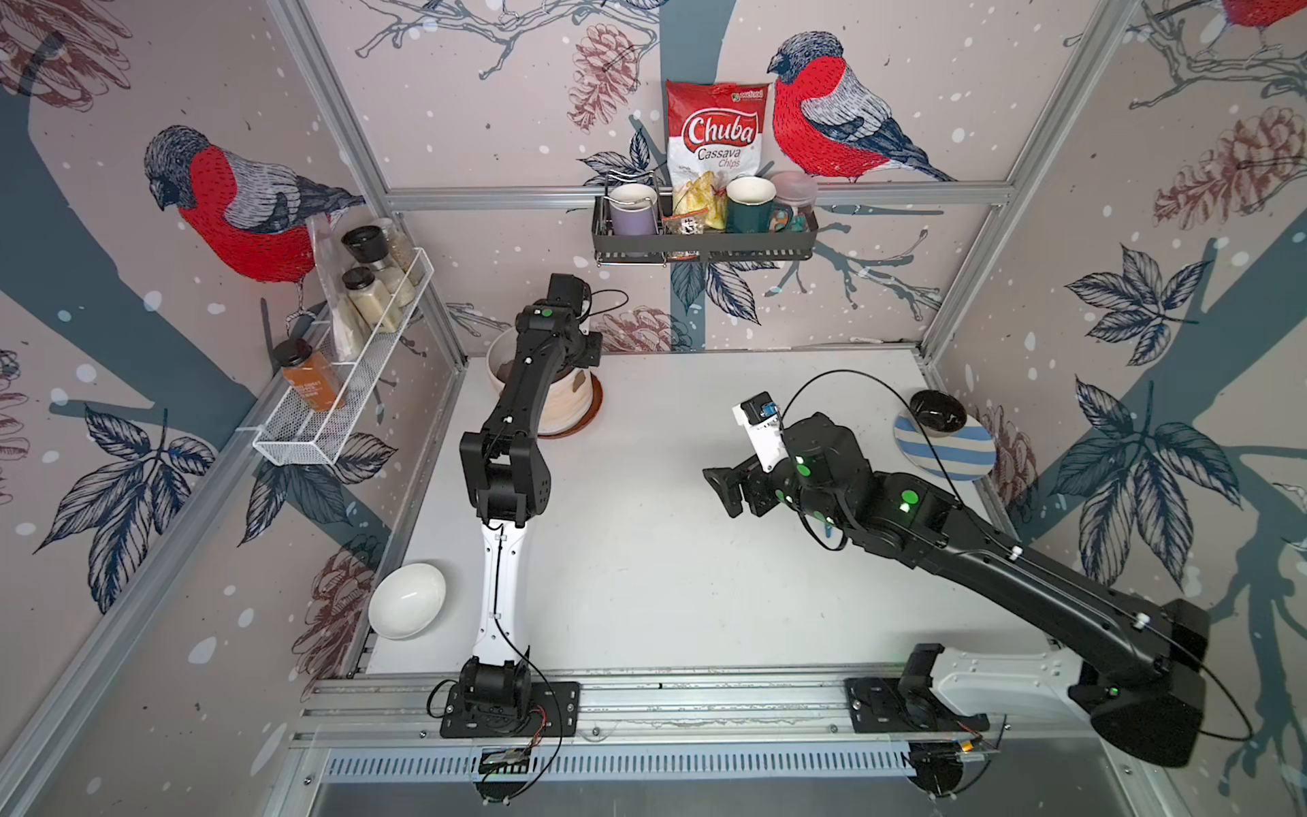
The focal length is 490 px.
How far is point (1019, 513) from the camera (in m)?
0.972
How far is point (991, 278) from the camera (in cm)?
105.3
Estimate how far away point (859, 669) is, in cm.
80.8
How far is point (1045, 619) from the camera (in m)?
0.434
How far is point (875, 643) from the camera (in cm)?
80.9
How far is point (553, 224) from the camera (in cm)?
103.1
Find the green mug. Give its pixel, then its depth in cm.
(751, 201), 81.1 cm
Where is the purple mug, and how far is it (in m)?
(633, 207), 0.814 m
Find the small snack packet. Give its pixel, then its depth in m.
(691, 225), 0.860 m
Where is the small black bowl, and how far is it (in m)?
(939, 410), 1.069 m
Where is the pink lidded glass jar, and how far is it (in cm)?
(796, 190), 86.1 cm
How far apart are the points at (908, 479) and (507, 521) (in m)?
0.483
